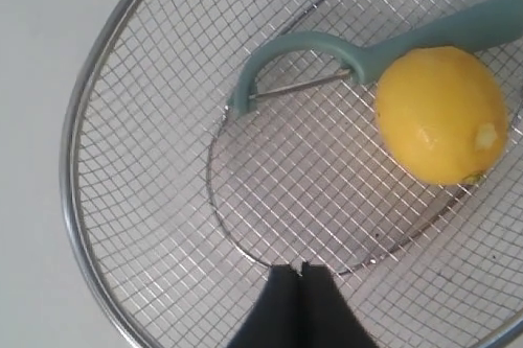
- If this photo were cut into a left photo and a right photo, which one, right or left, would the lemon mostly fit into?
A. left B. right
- B. right
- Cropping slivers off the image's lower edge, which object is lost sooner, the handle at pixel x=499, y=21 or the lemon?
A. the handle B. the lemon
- B. the lemon
